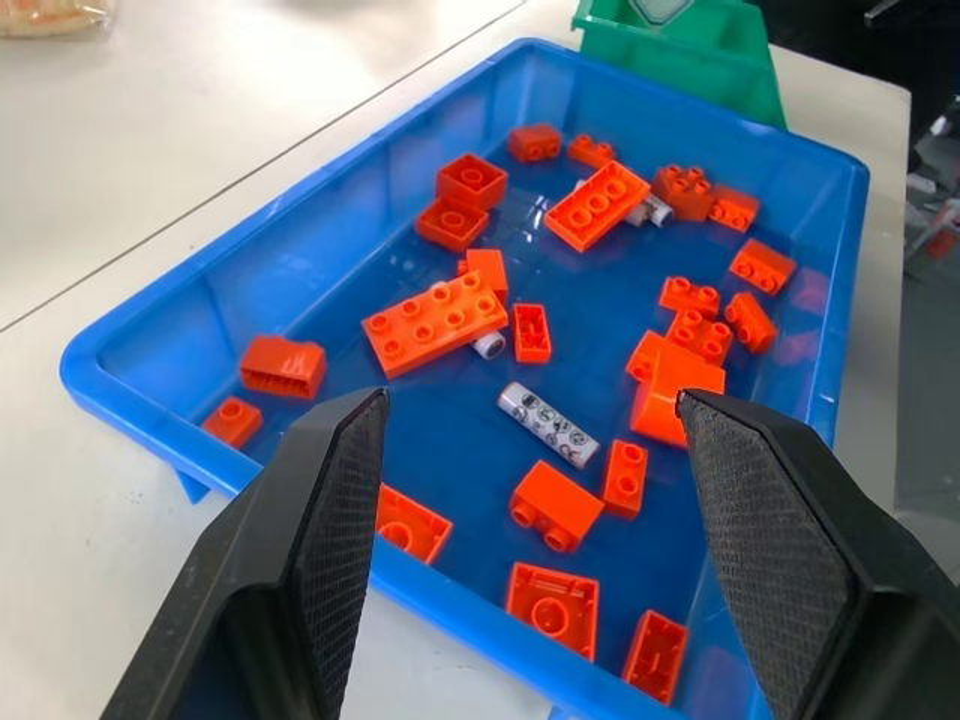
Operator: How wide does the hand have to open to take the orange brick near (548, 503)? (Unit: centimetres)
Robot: 2.9 centimetres, roughly.
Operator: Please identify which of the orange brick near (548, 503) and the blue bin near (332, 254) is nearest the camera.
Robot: The orange brick is nearer the lens.
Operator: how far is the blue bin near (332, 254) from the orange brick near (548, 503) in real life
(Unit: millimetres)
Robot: It comes to 153 millimetres.
